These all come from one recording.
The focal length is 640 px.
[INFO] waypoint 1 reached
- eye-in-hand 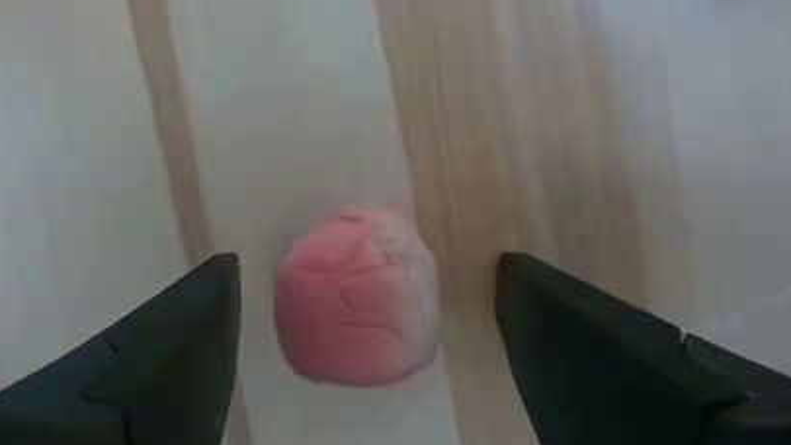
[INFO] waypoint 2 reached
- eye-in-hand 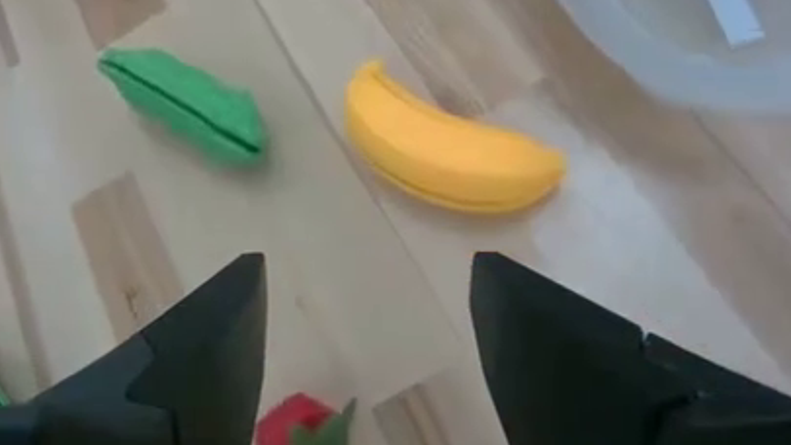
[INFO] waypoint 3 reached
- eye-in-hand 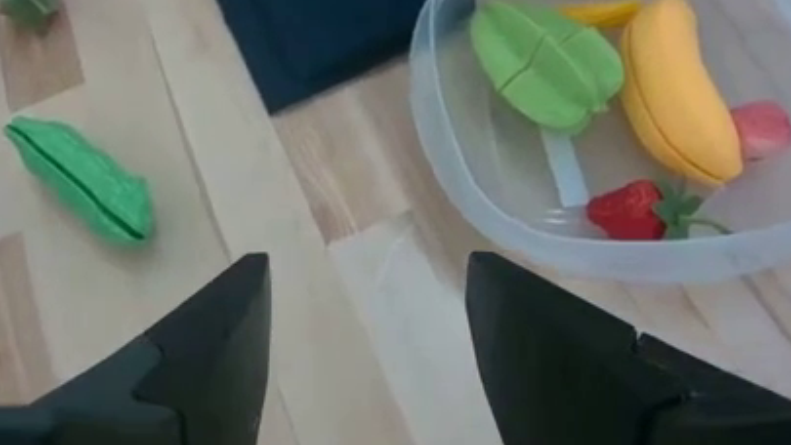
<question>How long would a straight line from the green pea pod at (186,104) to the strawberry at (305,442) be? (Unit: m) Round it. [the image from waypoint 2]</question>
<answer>It comes to 0.15 meters.</answer>
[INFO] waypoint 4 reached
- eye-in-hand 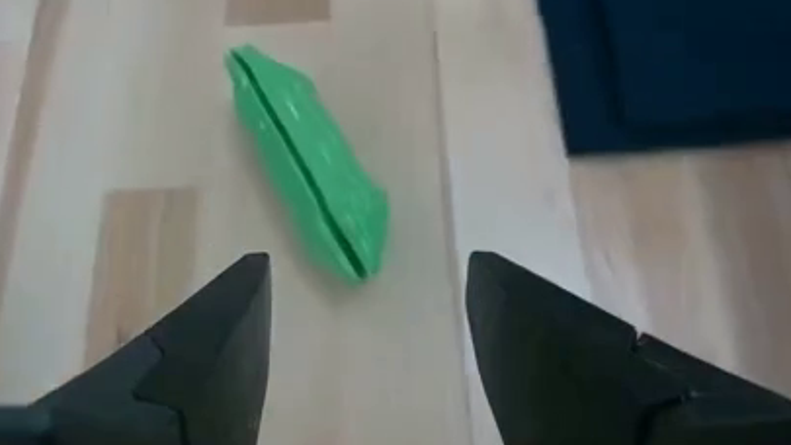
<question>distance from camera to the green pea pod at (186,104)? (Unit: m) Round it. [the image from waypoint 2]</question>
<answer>It's roughly 0.28 meters from the lens.</answer>
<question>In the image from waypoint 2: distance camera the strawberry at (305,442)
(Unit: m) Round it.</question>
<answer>That's 0.23 meters.</answer>
